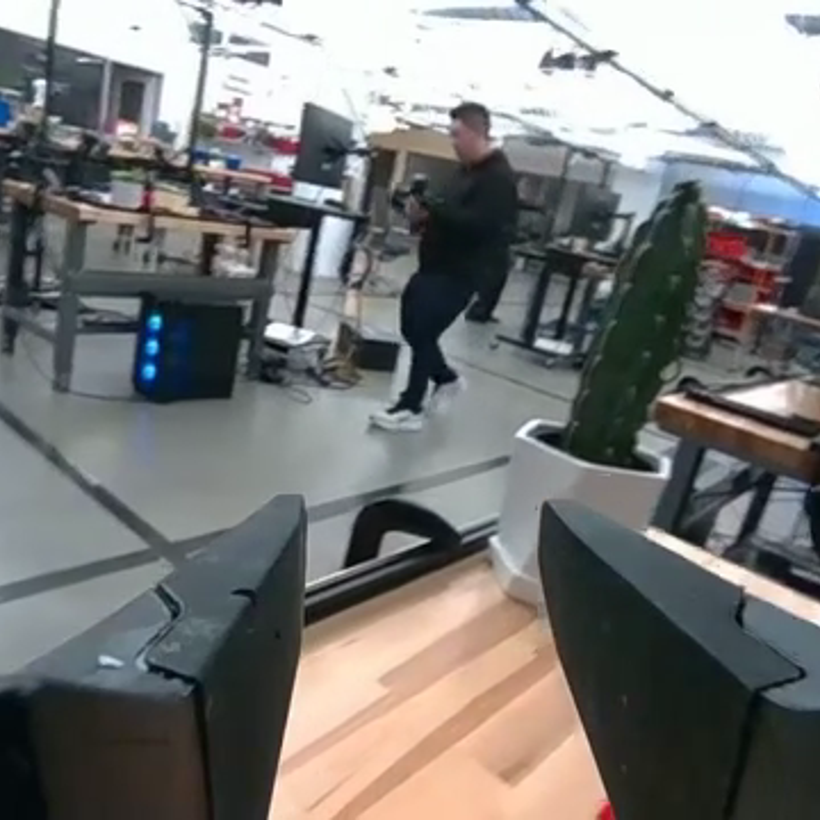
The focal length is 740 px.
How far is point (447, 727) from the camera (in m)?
0.478
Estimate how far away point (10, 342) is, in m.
3.830
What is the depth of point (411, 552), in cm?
66.1
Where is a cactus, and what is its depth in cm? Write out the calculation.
Pixel: (657, 276)
Edges: (606, 312), (681, 334)
Span in pixels = √((681 − 606)² + (334 − 312)²) = 78 px
True span ≈ 6.2 cm
Depth = focal length × true span / span in pixels = 740 × 6.2 / 78 = 58.8 cm
